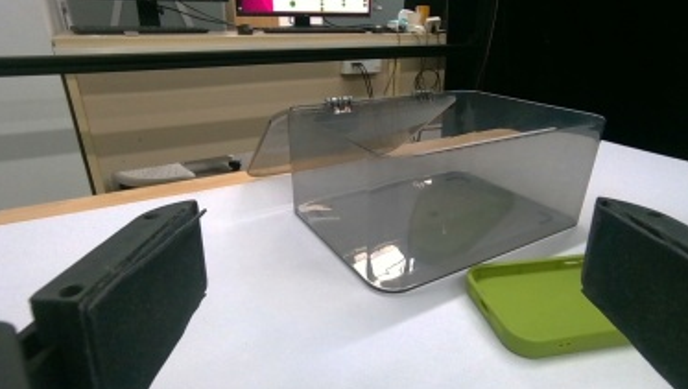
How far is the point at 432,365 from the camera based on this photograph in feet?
0.696

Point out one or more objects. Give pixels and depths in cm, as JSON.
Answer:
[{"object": "wooden desk", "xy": [238, 89], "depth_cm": 140.9}]

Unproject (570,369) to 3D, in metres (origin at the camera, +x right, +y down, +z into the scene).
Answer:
(0.120, 0.093, 0.209)

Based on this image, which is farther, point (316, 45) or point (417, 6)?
point (417, 6)

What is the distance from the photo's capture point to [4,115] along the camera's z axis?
1104 millimetres

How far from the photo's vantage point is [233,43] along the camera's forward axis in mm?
1334

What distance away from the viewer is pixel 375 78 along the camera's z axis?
162.5 cm

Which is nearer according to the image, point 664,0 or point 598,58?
point 664,0

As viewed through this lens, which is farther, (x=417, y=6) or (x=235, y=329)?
(x=417, y=6)

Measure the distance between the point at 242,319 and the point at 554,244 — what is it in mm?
254

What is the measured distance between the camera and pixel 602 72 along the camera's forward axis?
1.186 meters

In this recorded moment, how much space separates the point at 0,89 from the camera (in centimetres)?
108.0

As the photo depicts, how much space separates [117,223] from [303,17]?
163.2cm

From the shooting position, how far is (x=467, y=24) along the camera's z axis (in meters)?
1.387

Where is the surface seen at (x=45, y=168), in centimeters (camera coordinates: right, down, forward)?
(-89.3, -7.8, 119.6)

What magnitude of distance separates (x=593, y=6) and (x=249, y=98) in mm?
1150

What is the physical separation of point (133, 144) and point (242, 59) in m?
0.522

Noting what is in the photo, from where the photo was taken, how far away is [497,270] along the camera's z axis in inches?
11.09
